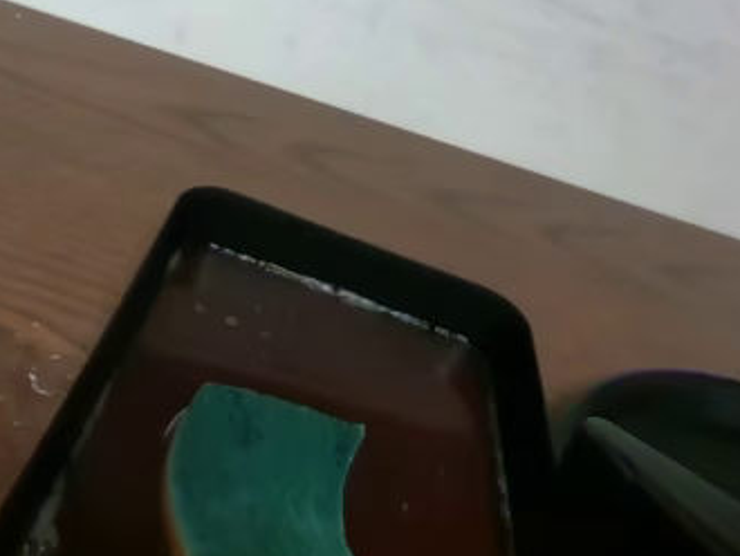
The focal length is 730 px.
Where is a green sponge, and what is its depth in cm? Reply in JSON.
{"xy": [265, 501], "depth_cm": 24.5}
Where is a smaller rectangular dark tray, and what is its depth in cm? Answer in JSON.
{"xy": [335, 279], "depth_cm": 37.9}
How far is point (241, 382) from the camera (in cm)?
31.7
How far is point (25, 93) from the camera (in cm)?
46.5
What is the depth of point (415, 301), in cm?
37.7
